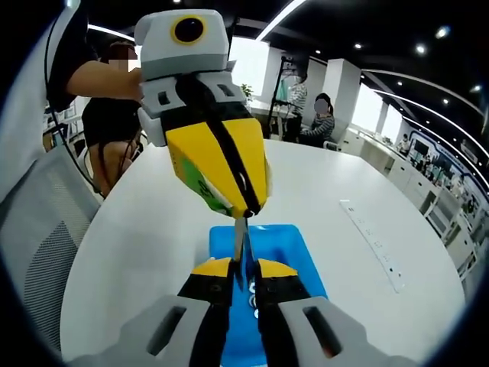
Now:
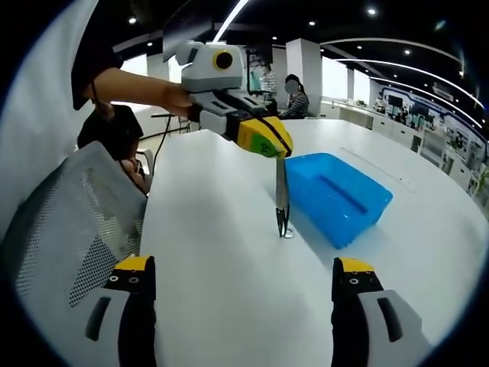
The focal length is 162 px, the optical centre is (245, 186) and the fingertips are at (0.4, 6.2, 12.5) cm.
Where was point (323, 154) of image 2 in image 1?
[290, 225]
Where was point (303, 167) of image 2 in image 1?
[260, 238]
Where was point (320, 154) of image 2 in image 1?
[285, 226]
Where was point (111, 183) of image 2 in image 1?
[69, 191]
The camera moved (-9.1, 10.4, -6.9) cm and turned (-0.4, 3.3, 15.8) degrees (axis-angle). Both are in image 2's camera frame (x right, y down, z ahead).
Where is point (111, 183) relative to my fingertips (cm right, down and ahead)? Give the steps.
Match in image 1: (69, 191)
Lens distortion: too large to triangulate
Estimated depth ≈ 21.2 cm
Right of the camera ≈ -23.4 cm
Down from the camera ≈ -0.5 cm
Offset = (right, down, depth) − fingertips = (-23.4, -0.5, 21.2) − (0.4, 6.2, 12.5) = (-23.8, -6.7, 8.7) cm
Between the fingers? no
